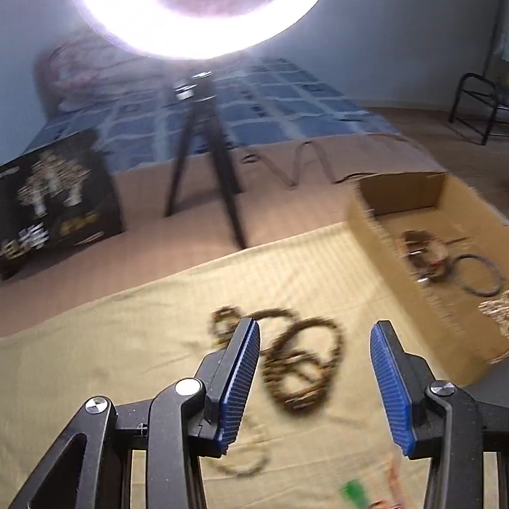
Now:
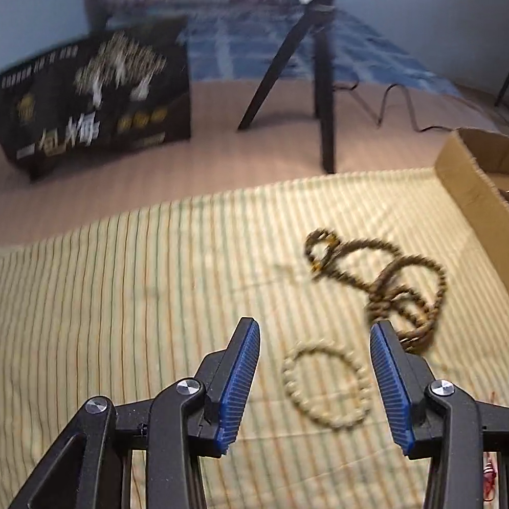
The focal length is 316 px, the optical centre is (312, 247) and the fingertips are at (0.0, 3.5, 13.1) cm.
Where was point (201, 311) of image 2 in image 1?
[133, 385]
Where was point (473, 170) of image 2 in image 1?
[366, 223]
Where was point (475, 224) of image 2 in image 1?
[384, 272]
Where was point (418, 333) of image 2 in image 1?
[311, 391]
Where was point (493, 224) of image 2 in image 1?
[395, 273]
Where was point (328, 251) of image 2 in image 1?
[229, 325]
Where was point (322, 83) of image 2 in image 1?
[221, 165]
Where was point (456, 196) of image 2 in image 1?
[365, 247]
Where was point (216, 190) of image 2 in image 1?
[141, 280]
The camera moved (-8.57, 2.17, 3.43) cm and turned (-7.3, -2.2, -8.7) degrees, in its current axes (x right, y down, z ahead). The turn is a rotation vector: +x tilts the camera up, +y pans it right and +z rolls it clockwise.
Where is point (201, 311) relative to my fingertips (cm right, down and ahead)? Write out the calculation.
Same point in image 1: (133, 385)
Lens distortion: too large to triangulate
Depth ≈ 20.9 cm
Right of the camera ≈ -7.7 cm
Down from the camera ≈ 4.5 cm
Offset = (right, down, depth) - fingertips = (-7.7, 4.5, 20.9) - (0.0, 3.5, 13.1) = (-7.7, 1.0, 7.8) cm
Between the fingers? no
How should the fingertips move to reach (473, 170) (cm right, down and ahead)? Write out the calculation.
Same point in image 1: (366, 223)
Lens distortion: too large to triangulate
Depth ≈ 28.2 cm
Right of the camera ≈ 16.3 cm
Down from the camera ≈ -7.8 cm
Offset = (right, down, depth) - fingertips = (16.3, -7.8, 28.2) - (0.0, 3.5, 13.1) = (16.3, -11.3, 15.1) cm
Between the fingers? no
